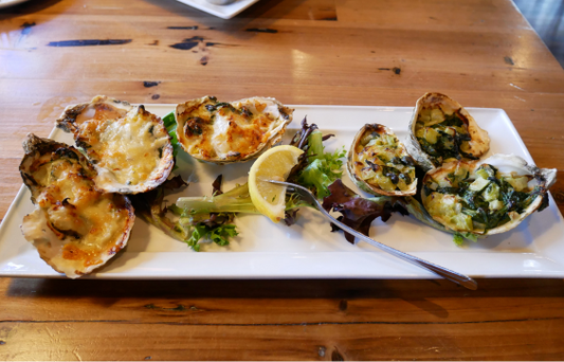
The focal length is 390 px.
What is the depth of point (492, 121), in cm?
32.5
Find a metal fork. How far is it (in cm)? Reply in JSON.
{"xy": [381, 246], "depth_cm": 24.1}
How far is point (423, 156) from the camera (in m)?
0.277
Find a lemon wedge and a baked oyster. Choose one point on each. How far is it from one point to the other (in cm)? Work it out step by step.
Lemon wedge: at (272, 172), depth ≈ 25.7 cm
Baked oyster: at (71, 210), depth ≈ 23.8 cm
Difference in the image plane ≈ 12.5 cm
Depth difference = 25.7 − 23.8 = 1.9 cm
Total distance = √(difference in the image plane² + depth difference²) = √(12.5² + 1.9²) = 12.6 cm
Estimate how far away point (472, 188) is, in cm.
26.0
